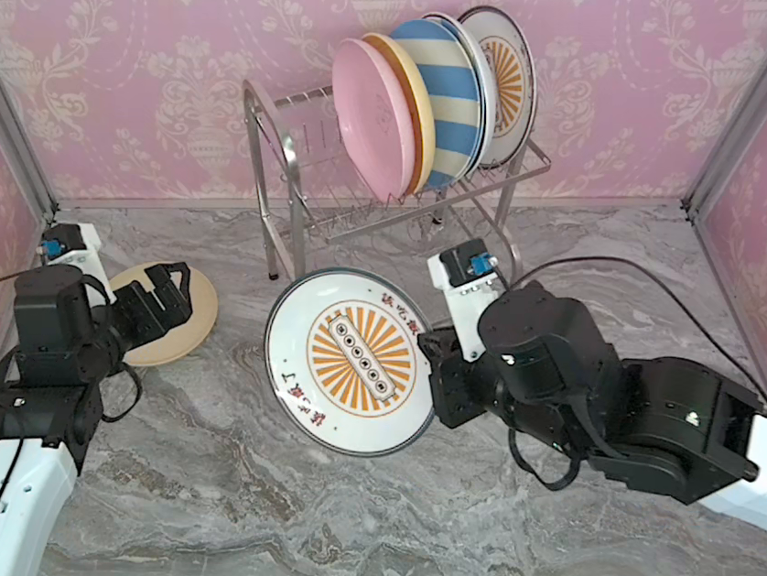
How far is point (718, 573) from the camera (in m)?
0.837
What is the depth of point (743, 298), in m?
1.152
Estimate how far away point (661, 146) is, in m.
1.174
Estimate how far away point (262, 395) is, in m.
0.997
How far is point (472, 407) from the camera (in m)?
0.568
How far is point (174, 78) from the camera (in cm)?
107.3
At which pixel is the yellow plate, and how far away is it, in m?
(423, 112), 0.733 m
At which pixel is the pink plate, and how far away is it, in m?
(364, 107), 0.875 m
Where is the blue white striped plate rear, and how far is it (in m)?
(450, 79), 0.793 m
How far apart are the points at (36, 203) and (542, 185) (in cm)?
93.0
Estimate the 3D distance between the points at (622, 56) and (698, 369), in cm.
73.7
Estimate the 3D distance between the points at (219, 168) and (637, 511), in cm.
84.4
